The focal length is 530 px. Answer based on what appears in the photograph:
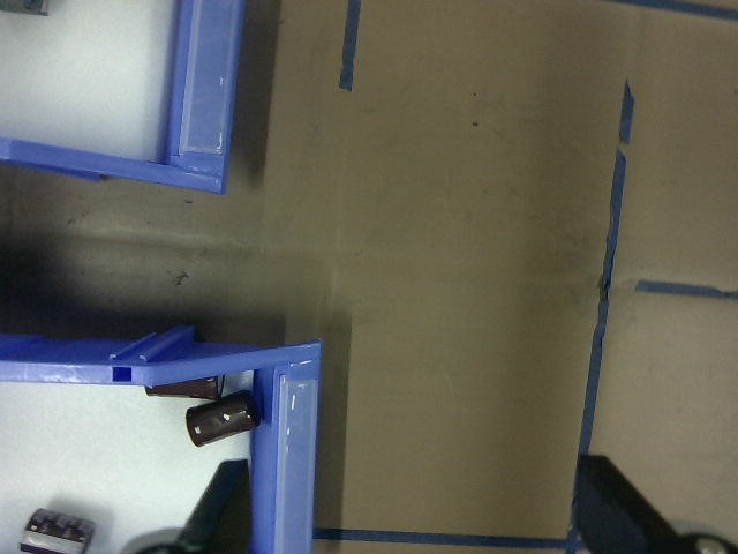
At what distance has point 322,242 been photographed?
44.0 centimetres

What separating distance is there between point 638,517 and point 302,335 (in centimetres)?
35.2

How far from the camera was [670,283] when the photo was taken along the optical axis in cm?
46.8

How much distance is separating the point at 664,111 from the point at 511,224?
165mm

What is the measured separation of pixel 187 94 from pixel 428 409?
310mm

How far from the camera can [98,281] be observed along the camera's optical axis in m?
0.428

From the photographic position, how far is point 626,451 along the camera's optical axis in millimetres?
477

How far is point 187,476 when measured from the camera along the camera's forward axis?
0.422 meters

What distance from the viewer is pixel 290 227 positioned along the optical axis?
0.437 meters

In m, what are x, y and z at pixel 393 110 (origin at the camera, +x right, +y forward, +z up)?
(0.016, 0.438, 0.136)

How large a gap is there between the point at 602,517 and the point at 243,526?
0.089 meters

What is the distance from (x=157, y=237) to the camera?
42.9cm

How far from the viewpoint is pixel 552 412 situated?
1.536 ft

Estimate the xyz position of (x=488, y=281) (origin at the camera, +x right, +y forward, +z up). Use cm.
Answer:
(9.8, 45.5, -0.4)

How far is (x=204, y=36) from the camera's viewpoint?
0.364 metres

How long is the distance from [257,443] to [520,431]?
0.226 m

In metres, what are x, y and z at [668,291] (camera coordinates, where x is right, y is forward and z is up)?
(0.259, 0.468, -0.013)

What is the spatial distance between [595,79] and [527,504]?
14.71 inches
